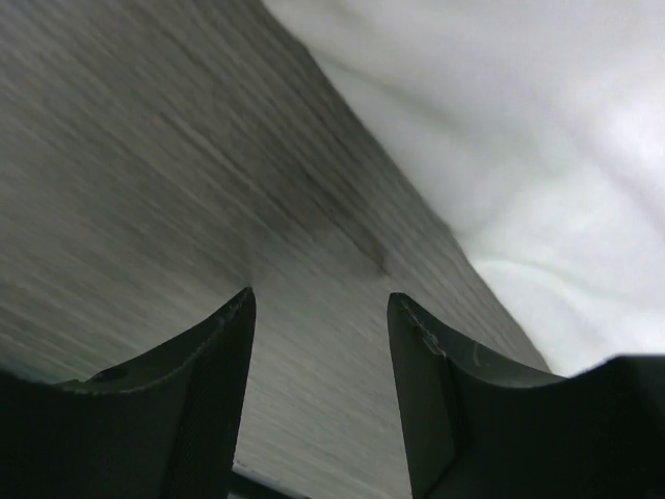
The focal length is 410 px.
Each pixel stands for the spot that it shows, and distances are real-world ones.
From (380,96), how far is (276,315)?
9.0 cm

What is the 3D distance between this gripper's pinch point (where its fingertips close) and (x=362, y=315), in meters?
0.026

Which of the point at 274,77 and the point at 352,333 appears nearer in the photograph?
the point at 274,77

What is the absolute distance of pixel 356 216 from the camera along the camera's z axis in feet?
0.476

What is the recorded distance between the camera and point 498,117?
0.434 ft

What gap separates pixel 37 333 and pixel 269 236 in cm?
9.6

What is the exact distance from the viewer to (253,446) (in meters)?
0.205

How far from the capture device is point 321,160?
132mm

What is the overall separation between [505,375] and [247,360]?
0.284 ft

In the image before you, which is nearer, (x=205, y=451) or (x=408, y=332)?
(x=205, y=451)

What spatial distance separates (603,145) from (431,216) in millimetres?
64

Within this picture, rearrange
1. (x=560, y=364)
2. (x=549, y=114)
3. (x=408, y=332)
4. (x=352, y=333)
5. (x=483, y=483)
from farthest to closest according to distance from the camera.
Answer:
(x=560, y=364)
(x=352, y=333)
(x=549, y=114)
(x=408, y=332)
(x=483, y=483)

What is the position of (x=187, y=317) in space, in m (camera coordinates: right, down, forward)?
(-0.056, 0.025, 0.158)

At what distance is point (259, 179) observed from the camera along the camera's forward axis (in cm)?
13.3

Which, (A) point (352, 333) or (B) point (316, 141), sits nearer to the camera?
(B) point (316, 141)

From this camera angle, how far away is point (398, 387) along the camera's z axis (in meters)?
0.130

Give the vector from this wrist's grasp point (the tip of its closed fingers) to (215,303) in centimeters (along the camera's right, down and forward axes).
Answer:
(-4.2, 0.1, 0.6)

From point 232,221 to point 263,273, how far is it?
0.078 ft

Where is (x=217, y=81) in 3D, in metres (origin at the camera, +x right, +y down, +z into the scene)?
(-0.033, -0.048, 0.116)

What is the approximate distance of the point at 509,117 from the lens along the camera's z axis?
5.23 inches

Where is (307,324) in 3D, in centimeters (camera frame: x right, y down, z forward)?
(-1.1, 3.0, 16.8)

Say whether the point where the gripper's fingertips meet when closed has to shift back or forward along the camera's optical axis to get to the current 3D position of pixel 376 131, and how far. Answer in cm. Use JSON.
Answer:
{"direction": "back", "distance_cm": 2.0}

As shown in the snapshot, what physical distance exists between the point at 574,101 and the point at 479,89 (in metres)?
0.034

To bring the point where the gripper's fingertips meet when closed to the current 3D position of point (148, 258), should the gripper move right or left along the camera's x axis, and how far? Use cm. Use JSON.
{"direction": "left", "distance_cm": 6.1}

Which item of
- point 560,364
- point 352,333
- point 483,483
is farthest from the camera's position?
point 560,364

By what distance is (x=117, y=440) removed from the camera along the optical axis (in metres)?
0.053

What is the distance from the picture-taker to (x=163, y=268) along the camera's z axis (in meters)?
0.145
